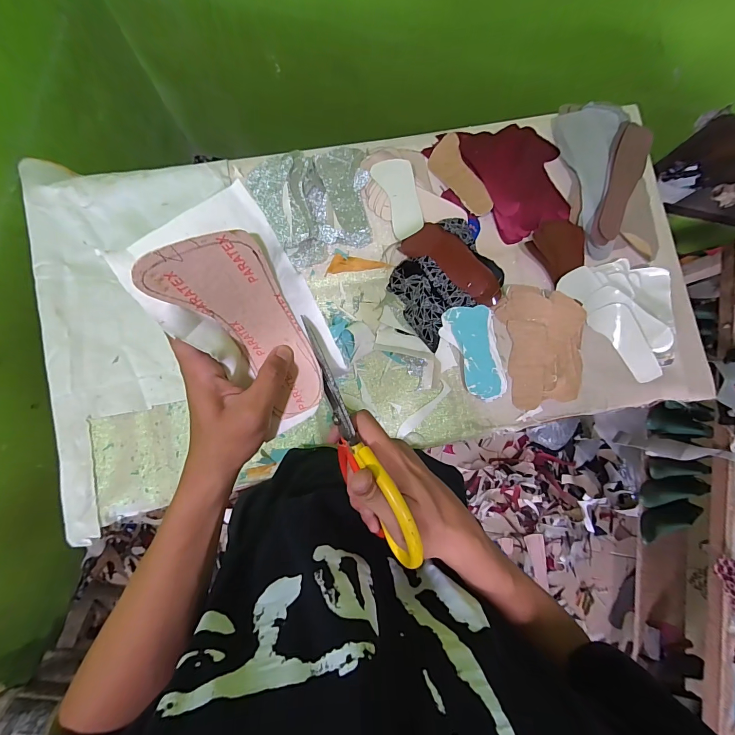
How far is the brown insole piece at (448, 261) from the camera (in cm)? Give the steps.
Edge pixels: (409, 237), (501, 297)
True size: about 20.2 cm
Size in the image = sqrt((501 - 409)^2 + (297 - 237)^2) = 110 px
Focal length: about 350 px
Depth = focal length * true size / size in the image = 350 * 20.2 / 110 = 64.3 cm
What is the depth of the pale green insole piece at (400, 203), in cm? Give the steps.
Edge pixels: (386, 159), (416, 233)
True size: about 15.0 cm
Size in the image = sqrt((416 - 386)^2 + (233 - 159)^2) = 80 px
Depth = focal length * true size / size in the image = 350 * 15.0 / 80 = 65.6 cm
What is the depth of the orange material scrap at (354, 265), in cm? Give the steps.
Edge pixels: (325, 272), (390, 265)
True size: about 12.2 cm
Size in the image = sqrt((390 - 325)^2 + (272 - 265)^2) = 65 px
Depth = focal length * true size / size in the image = 350 * 12.2 / 65 = 65.7 cm
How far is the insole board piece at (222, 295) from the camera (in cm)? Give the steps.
Edge pixels: (143, 255), (317, 407)
True size: about 16.5 cm
Size in the image = sqrt((317 - 143)^2 + (407 - 255)^2) = 231 px
Depth = focal length * true size / size in the image = 350 * 16.5 / 231 = 25.0 cm
